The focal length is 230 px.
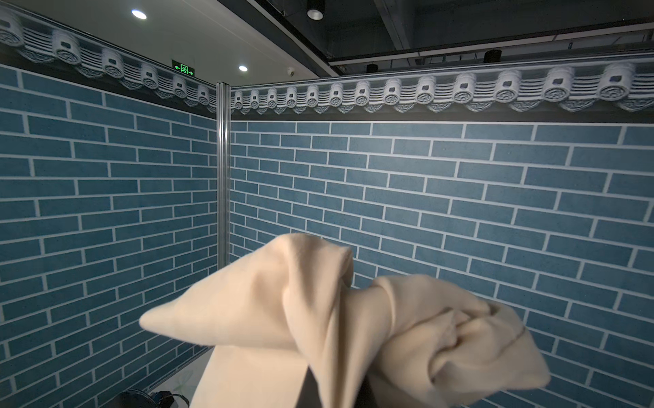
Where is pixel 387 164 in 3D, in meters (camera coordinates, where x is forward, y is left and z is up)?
(0.615, -0.149, 0.119)

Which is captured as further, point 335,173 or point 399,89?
point 335,173

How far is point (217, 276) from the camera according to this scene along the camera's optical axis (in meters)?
0.101

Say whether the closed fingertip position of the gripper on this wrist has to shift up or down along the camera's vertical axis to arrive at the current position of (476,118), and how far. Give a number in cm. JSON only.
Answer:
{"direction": "up", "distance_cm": 24.5}

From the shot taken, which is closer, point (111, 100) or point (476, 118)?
point (476, 118)

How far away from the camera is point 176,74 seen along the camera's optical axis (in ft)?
2.178

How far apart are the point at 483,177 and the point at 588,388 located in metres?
0.464

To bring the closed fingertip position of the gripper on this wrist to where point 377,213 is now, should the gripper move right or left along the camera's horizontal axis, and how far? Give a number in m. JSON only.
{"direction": "right", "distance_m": 0.128}

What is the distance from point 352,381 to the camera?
0.067 m

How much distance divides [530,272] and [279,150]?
0.737 m

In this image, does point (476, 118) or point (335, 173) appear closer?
point (476, 118)

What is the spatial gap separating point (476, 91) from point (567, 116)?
16.8 centimetres

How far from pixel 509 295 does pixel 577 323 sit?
12.2cm

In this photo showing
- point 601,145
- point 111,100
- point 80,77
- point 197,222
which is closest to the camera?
point 601,145

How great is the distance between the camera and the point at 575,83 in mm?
430

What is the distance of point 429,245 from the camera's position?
592mm

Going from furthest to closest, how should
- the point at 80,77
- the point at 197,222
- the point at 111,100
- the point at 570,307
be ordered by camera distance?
1. the point at 197,222
2. the point at 111,100
3. the point at 80,77
4. the point at 570,307

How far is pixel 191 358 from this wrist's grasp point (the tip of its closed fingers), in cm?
105.1

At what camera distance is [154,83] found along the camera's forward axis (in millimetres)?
633

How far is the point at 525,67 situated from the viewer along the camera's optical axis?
0.453 meters

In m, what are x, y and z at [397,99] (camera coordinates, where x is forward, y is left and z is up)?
(0.575, -0.165, 0.264)

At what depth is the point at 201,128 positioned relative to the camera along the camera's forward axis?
2.596ft

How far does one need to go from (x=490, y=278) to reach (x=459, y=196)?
19.4 centimetres

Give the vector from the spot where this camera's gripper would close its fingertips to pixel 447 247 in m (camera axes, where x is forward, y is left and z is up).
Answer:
(0.479, -0.287, -0.033)

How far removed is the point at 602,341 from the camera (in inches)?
18.08

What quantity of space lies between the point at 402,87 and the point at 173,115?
68.0 centimetres

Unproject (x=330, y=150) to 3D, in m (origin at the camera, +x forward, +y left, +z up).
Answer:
(0.687, 0.003, 0.170)
